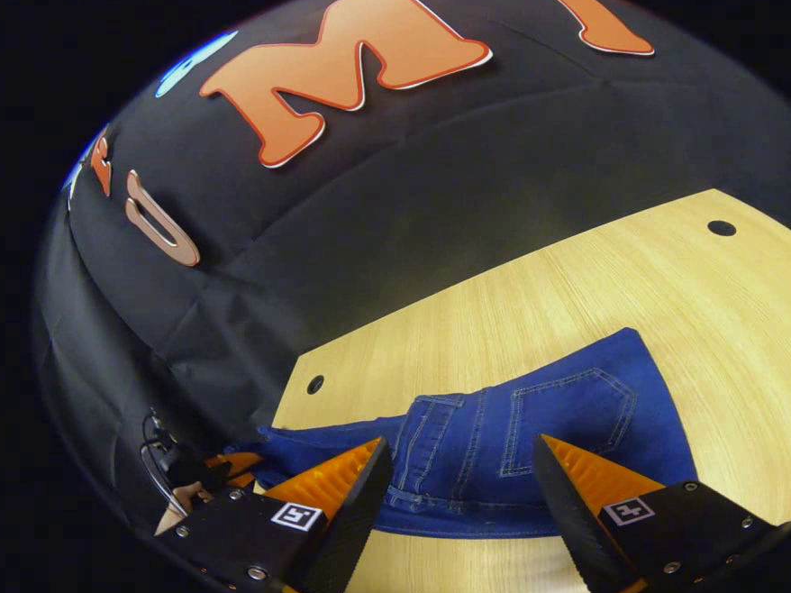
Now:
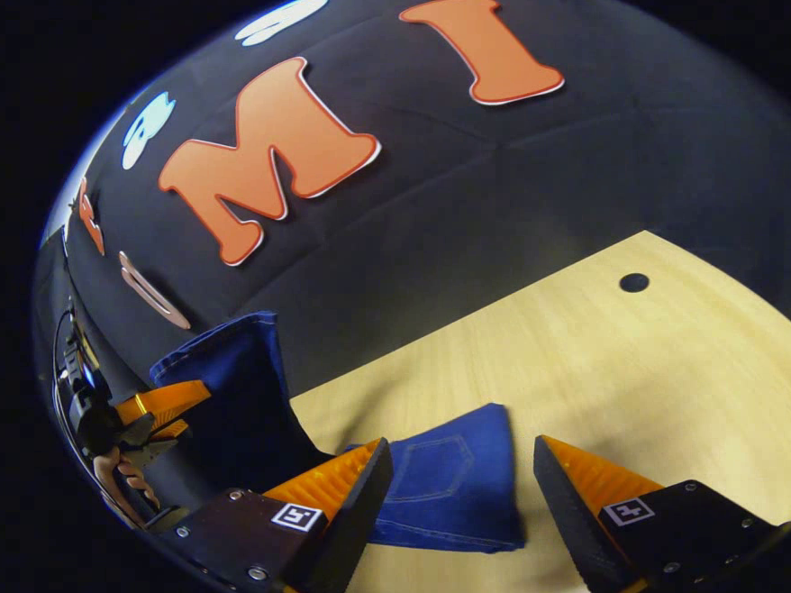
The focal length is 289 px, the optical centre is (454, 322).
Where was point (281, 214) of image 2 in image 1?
[356, 105]
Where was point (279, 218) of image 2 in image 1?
[352, 109]
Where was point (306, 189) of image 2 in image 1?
[395, 81]
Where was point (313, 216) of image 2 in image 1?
[395, 111]
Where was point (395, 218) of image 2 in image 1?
[495, 124]
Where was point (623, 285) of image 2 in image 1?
[712, 228]
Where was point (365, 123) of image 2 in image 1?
[477, 34]
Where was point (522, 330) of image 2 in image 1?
[619, 262]
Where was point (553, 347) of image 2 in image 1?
[660, 279]
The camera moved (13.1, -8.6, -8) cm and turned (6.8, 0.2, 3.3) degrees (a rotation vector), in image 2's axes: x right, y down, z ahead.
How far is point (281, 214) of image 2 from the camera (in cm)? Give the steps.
Match in image 1: (356, 105)
Lens distortion: too large to triangulate
Depth ≈ 37.8 cm
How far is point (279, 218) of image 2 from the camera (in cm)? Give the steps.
Match in image 1: (352, 109)
Lens distortion: too large to triangulate
Depth ≈ 38.2 cm
